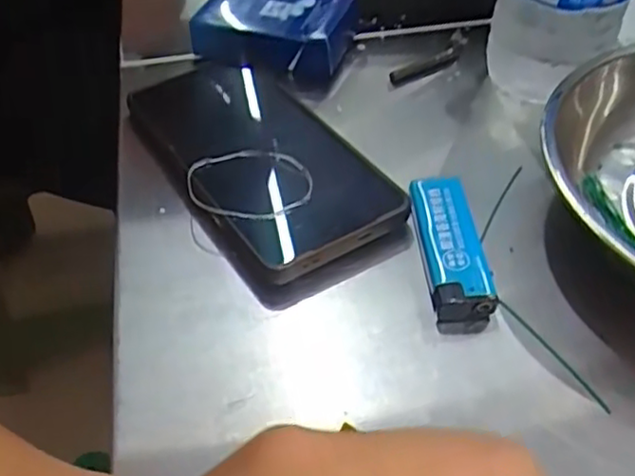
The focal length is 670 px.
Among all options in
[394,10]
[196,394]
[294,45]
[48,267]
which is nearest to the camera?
[196,394]

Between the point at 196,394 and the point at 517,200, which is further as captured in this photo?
the point at 517,200

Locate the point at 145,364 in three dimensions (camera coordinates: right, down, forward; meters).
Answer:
(-0.069, 0.051, 0.265)

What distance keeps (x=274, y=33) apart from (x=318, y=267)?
0.550ft

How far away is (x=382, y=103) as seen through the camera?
0.393 metres

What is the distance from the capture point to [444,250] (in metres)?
0.289

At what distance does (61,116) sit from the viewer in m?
0.816

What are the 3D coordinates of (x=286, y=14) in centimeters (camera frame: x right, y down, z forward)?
(-1.9, -13.4, 40.8)

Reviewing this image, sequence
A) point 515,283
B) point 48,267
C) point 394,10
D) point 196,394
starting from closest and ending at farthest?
point 196,394
point 515,283
point 394,10
point 48,267

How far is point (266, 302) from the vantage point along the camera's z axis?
292 mm

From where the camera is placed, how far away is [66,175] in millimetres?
920

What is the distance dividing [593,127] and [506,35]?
2.98 inches

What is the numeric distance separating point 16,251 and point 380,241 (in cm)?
128.6

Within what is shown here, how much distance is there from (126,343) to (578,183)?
0.720 feet

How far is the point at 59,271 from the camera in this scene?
1.408 metres

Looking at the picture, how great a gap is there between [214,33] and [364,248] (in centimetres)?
17.8

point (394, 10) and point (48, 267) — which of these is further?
point (48, 267)

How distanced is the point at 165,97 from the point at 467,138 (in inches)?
6.96

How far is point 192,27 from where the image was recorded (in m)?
0.411

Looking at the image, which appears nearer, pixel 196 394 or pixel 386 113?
pixel 196 394

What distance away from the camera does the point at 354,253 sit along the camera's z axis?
0.992ft

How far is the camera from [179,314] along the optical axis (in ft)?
0.912

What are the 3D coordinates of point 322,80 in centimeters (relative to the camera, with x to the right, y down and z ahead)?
(0.2, -9.0, 38.9)
